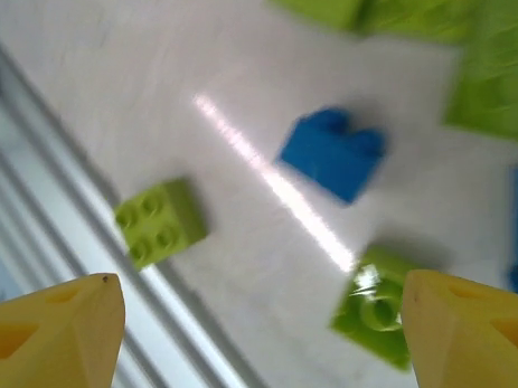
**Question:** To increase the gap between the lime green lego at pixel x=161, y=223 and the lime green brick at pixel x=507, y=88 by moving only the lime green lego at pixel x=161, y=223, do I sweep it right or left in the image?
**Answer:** left

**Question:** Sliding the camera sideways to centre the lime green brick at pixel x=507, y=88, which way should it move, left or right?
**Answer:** right

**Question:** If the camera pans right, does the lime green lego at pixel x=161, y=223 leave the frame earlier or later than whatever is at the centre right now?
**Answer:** earlier

